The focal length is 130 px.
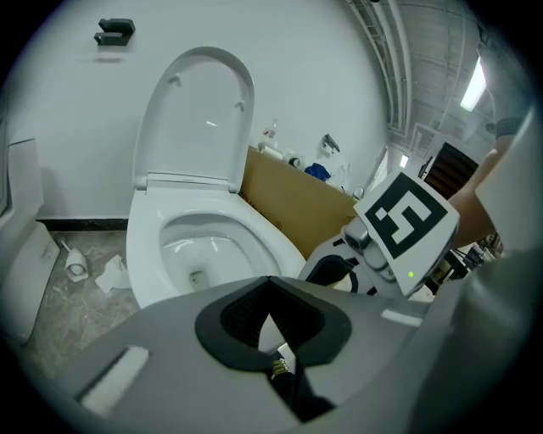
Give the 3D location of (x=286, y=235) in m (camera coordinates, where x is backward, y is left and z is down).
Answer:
(-0.396, -0.054, 0.065)

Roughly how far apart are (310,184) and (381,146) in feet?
10.923

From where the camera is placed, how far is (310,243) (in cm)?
33.5

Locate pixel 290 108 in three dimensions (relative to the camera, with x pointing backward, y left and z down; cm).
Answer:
(-73.2, -14.9, -74.0)

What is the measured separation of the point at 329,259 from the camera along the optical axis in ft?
0.490

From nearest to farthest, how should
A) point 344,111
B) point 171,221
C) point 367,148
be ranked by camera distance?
point 171,221
point 344,111
point 367,148

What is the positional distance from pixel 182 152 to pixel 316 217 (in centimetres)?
47.2

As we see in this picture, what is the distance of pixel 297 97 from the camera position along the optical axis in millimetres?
704

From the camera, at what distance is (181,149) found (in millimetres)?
353

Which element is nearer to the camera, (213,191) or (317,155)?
(213,191)

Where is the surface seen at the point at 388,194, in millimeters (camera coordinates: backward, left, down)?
(-85, -100, -17)

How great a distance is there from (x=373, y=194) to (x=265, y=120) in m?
0.848

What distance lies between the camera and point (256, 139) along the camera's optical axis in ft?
2.473

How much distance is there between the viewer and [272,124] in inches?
25.71

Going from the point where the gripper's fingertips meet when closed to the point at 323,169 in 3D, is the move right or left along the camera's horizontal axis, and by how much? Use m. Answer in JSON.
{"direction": "right", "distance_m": 0.226}

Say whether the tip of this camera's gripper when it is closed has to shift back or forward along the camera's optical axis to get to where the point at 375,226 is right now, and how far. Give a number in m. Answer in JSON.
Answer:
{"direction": "back", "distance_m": 0.021}

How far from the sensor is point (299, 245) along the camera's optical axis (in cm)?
36.0

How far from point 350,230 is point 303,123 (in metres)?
1.062

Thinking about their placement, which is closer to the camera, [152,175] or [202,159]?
[152,175]

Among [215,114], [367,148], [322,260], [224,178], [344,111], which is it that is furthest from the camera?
[367,148]

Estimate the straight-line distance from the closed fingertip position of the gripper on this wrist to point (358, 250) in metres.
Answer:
0.083

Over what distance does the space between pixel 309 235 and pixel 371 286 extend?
0.244 metres

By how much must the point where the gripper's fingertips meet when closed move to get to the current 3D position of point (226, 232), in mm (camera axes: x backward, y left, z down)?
(-311, 154, 8)

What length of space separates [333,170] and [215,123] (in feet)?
4.955

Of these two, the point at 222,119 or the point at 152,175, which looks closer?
the point at 152,175

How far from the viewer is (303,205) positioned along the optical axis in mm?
356

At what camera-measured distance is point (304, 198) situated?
35.4 cm
